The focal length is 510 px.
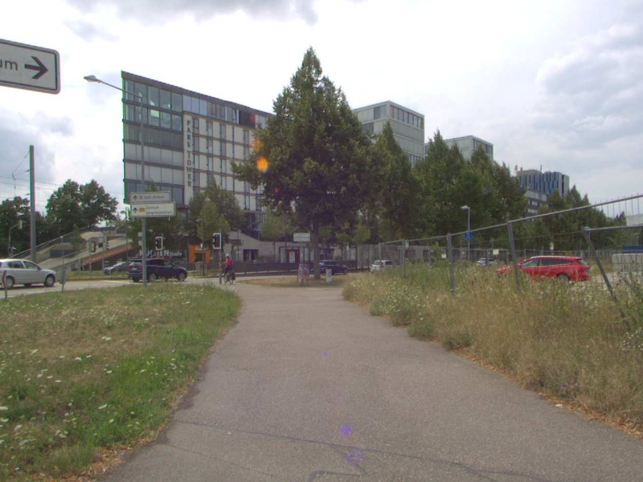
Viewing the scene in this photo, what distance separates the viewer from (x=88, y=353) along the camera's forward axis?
7.03 meters

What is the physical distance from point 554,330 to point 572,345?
0.58m

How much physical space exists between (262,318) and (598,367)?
872 cm

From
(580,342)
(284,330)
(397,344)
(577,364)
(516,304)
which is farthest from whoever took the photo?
(284,330)

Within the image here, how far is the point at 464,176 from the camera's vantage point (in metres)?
47.1

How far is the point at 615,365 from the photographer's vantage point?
521 centimetres

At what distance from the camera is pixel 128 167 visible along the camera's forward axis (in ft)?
252

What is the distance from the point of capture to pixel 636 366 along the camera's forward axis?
5.54 metres

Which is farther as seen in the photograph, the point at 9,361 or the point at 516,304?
the point at 516,304

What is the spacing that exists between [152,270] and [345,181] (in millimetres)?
13955

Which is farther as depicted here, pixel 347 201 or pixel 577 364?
pixel 347 201

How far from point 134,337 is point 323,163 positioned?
2431 cm

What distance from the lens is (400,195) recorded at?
40143mm

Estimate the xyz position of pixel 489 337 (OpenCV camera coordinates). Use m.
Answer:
(2.29, 1.28, 6.99)

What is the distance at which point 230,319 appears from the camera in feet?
40.3

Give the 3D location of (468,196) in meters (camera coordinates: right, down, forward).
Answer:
(13.58, -3.92, 47.93)

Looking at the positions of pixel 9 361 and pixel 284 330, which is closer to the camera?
pixel 9 361

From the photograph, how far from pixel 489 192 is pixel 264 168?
26.3m

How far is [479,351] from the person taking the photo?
7.15 m

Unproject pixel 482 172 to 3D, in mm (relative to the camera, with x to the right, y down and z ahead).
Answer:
(17580, -7154, 56774)

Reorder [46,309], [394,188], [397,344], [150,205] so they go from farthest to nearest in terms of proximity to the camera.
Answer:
[394,188]
[150,205]
[46,309]
[397,344]

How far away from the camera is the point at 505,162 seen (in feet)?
187

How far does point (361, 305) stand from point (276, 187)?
16.9 metres
